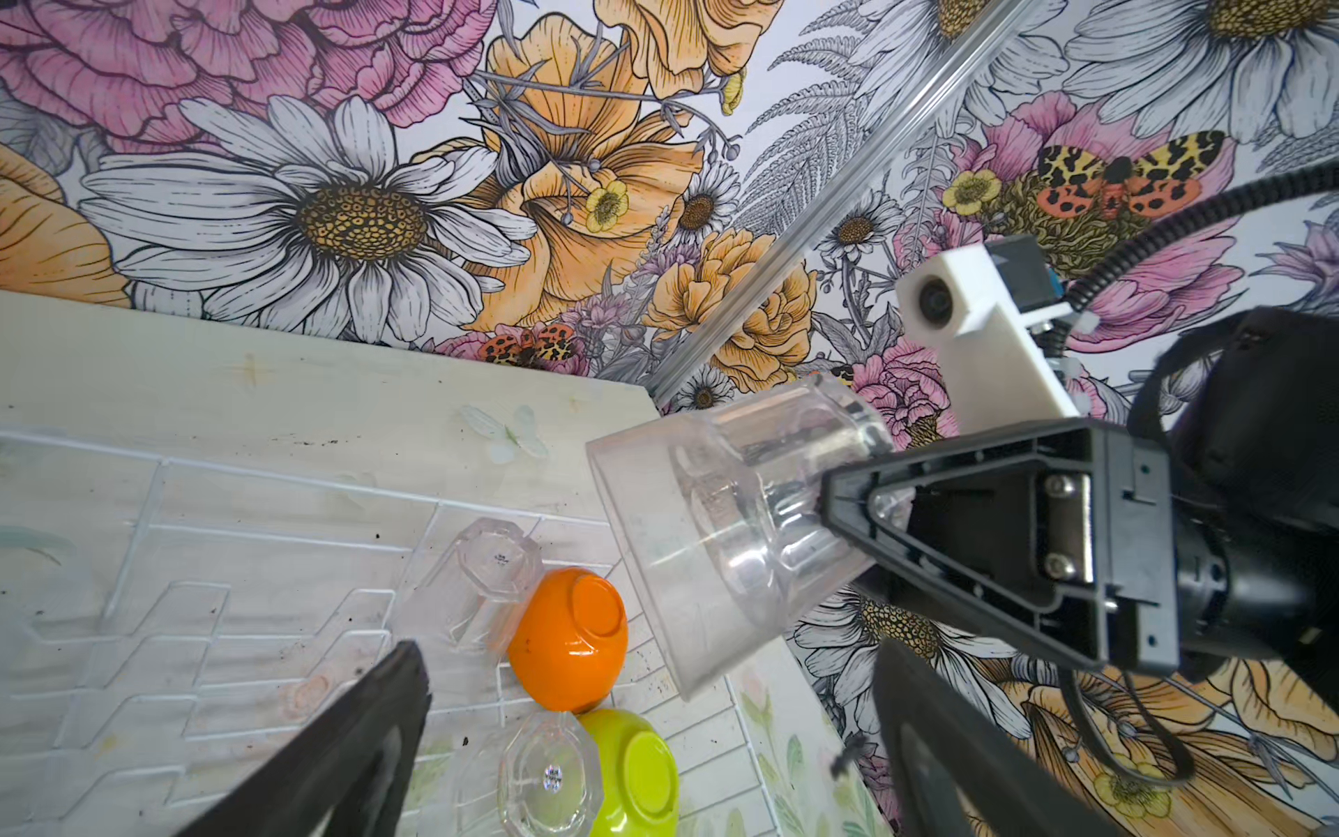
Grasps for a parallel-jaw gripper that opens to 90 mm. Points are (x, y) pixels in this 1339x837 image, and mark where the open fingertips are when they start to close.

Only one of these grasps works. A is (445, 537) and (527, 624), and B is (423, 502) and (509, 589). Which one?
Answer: A

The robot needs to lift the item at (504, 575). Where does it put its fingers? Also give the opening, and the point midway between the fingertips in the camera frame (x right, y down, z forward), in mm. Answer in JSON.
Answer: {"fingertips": [[439, 541], [527, 632]], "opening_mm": 90, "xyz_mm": [-125, 126, 346]}

